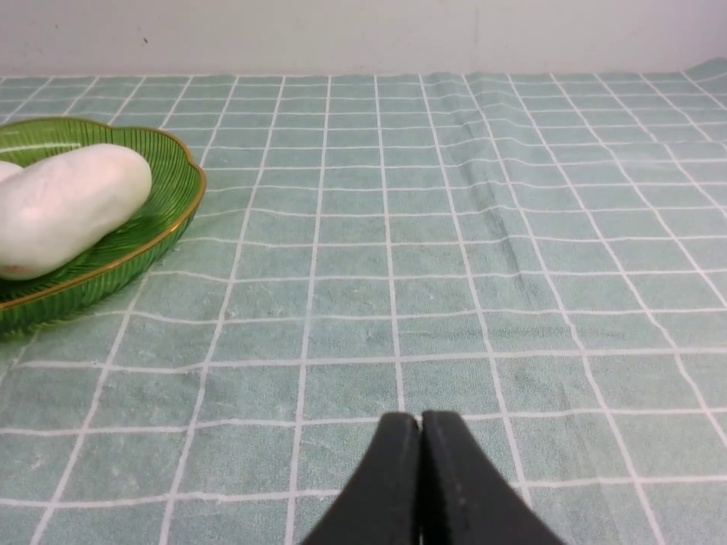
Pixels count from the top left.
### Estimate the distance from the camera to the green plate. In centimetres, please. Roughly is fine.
Roughly 48 centimeters

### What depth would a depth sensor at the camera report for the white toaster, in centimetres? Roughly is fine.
This photo doesn't show any white toaster.

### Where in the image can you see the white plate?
I can't answer that: there isn't a white plate in the photo.

